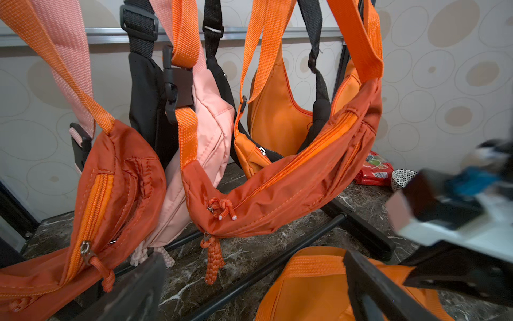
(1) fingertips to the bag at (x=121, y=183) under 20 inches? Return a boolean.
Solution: true
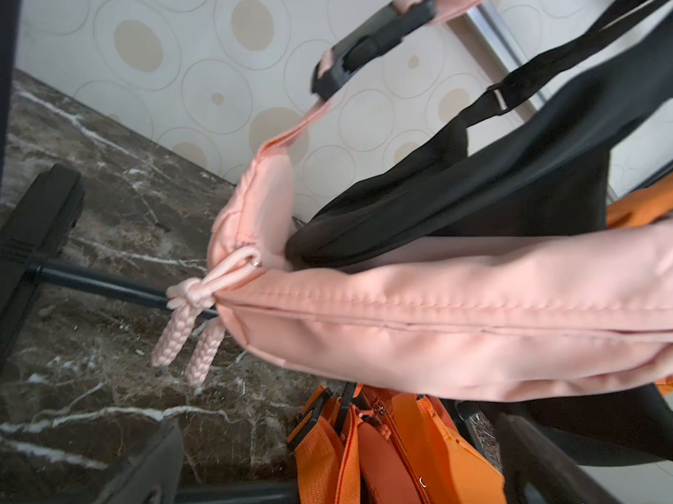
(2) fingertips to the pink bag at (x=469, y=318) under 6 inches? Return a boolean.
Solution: true
